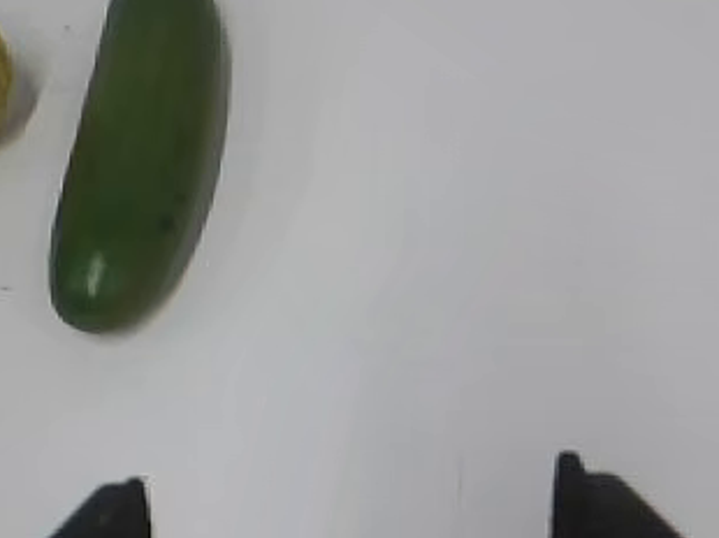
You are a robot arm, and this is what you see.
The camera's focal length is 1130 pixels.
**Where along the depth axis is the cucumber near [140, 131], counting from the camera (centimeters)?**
Around 40.5cm

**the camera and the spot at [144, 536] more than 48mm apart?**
Yes

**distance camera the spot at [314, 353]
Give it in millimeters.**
Around 398mm

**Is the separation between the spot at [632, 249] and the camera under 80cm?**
Yes

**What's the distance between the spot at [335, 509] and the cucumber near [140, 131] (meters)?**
Around 0.150m

